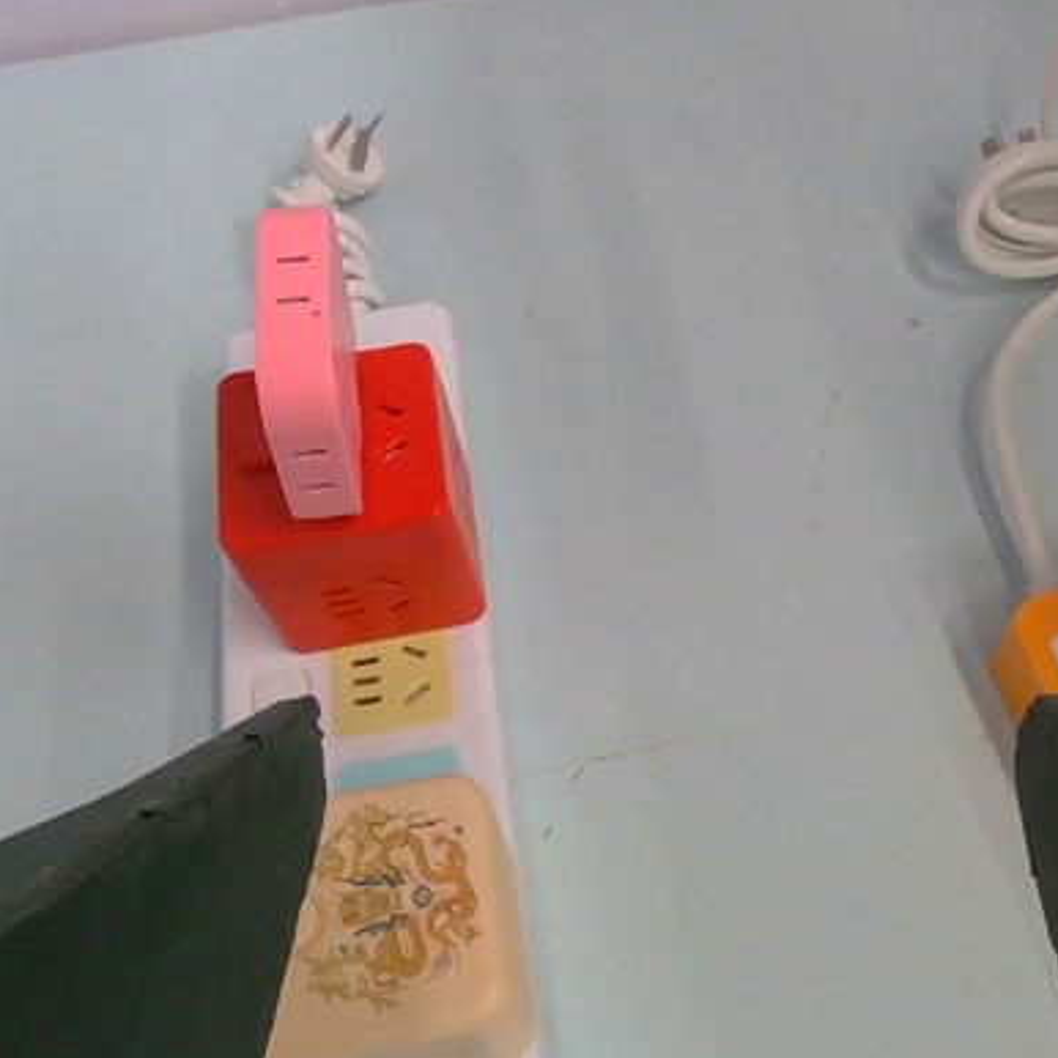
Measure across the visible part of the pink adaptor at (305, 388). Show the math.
Actual size ≈ 7.2 cm
Edge pixels: (295, 208), (313, 517)
Size in pixels = √((313 − 295)² + (517 − 208)²) = 310 px
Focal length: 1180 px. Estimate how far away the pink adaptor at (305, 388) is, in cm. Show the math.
Depth = focal length × actual size ÷ size in pixels = 1180 × 7.2 ÷ 310 = 27.4 cm
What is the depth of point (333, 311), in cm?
26.4
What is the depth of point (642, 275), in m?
0.457
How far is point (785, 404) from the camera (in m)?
0.425
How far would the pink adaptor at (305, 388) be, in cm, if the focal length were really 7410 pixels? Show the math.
Depth = focal length × actual size ÷ size in pixels = 7410 × 7.2 ÷ 310 = 172.1 cm
